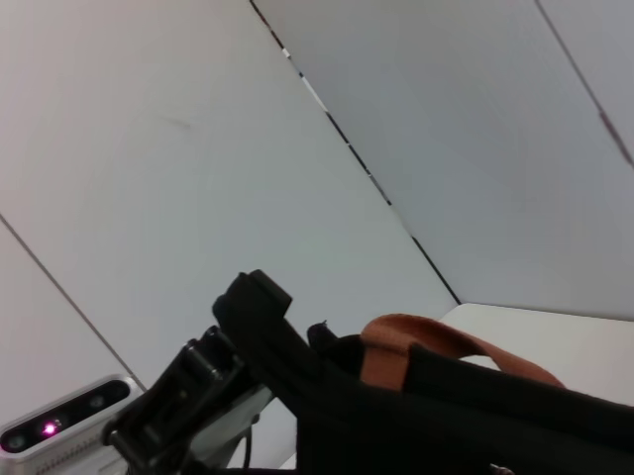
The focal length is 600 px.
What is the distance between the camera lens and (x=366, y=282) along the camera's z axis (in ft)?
2.70

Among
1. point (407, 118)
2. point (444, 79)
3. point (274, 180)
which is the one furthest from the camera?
point (274, 180)

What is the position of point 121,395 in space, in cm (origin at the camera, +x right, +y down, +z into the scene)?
(-11.1, 8.6, 33.1)

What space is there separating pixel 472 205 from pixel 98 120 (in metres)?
0.44

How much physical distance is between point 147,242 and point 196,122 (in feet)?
0.53

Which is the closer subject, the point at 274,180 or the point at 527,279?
the point at 527,279

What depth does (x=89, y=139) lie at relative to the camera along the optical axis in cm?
70.5

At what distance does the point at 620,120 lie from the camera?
44.0cm

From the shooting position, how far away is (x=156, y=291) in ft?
2.39

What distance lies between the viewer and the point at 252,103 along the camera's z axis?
0.77 metres

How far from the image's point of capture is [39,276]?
68.6cm

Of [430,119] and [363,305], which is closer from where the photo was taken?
[430,119]

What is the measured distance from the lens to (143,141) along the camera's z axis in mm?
724

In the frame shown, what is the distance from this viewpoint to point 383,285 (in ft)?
2.73

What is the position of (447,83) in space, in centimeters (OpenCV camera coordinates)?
(11.7, -14.8, 57.2)

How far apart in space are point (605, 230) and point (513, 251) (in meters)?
0.14

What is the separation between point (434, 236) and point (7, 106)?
1.735 feet

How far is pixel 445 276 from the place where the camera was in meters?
0.83

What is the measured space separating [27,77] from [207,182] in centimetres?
23.0

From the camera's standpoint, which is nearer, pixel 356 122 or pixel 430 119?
pixel 430 119

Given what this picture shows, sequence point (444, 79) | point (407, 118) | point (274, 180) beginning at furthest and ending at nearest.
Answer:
1. point (274, 180)
2. point (407, 118)
3. point (444, 79)

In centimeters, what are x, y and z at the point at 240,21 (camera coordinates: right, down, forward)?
(-10.6, -27.7, 76.5)

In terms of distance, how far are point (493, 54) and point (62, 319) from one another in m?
0.54
